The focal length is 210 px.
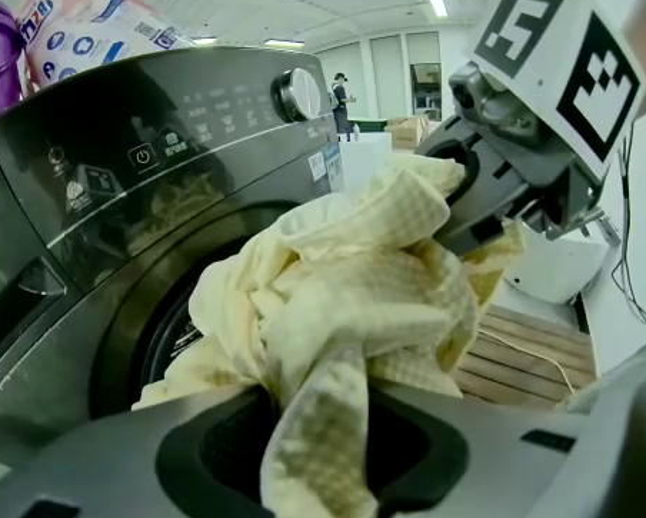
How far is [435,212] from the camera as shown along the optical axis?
0.347 feet

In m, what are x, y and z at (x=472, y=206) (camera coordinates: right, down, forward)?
(0.082, -0.029, 0.105)

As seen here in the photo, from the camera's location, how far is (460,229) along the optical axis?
110 millimetres

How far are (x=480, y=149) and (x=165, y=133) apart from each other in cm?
20.9

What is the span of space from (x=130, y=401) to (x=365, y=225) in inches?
9.70

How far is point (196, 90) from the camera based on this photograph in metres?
0.131

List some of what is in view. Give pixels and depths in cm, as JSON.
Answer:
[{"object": "cloth", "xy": [339, 329], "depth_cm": 8.6}]

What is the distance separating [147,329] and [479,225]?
25.0cm

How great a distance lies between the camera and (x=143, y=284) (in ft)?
0.437

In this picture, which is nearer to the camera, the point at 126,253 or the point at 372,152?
the point at 126,253

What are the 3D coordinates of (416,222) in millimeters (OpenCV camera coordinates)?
(49, -19, 107)

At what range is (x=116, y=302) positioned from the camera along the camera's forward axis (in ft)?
0.375

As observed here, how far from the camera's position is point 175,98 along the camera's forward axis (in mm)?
119

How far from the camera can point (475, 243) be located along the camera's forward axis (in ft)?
0.363

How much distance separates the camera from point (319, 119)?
0.917 feet

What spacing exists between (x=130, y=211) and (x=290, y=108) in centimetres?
19.6

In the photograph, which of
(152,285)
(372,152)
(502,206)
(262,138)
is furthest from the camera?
(372,152)

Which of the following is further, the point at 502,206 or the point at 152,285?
the point at 152,285
